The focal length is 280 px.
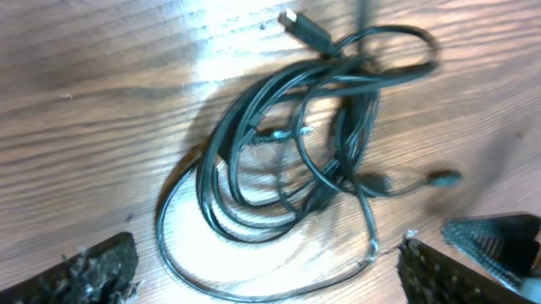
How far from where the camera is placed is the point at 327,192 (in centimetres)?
20.9

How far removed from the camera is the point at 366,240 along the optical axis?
0.24 m

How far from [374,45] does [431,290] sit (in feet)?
0.50

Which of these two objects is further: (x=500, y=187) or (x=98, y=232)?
(x=500, y=187)

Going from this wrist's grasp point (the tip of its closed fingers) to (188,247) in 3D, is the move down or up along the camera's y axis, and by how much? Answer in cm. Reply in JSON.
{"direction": "down", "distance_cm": 3.1}

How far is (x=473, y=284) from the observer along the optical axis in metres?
0.06

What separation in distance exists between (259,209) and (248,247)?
0.03 m

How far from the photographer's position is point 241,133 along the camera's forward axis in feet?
0.54

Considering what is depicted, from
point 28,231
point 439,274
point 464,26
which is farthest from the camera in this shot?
point 464,26

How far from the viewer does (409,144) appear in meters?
0.22

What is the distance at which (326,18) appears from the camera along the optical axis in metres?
0.16

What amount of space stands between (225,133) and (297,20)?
7.8 centimetres

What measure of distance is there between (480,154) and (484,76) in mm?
76

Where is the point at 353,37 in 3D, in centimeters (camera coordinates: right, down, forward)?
(5.2, -7.2, 17.2)

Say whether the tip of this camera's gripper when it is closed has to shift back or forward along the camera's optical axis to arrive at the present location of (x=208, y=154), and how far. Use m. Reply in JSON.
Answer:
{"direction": "forward", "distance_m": 0.068}

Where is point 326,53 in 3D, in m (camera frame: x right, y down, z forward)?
(0.034, -0.061, 0.169)

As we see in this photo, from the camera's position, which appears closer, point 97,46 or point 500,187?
point 97,46

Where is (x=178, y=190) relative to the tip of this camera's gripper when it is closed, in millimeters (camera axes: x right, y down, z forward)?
(-56, -10, 74)

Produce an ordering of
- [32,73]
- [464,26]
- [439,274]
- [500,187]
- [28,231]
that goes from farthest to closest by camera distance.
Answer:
[500,187]
[464,26]
[28,231]
[32,73]
[439,274]

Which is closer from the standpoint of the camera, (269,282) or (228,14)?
(228,14)

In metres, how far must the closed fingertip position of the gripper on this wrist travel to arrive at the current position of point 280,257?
0.13

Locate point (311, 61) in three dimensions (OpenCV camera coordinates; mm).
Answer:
(24, -56, 168)

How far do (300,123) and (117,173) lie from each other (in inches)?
4.47

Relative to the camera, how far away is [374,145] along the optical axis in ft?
0.69

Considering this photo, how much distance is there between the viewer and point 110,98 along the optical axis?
14.0 cm

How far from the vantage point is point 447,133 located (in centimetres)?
23.1

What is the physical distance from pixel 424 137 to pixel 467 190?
9.5 centimetres
